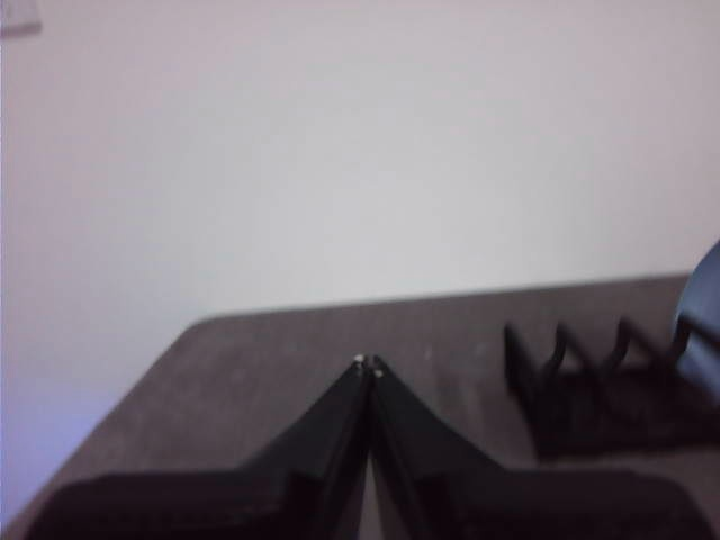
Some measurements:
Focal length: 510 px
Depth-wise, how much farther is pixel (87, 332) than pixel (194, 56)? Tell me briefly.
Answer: About 12.4 cm further away.
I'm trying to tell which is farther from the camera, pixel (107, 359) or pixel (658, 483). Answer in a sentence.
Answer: Pixel (107, 359) is further.
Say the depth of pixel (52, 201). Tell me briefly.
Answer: Approximately 74.5 cm.
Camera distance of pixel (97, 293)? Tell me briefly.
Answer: About 79.1 cm.
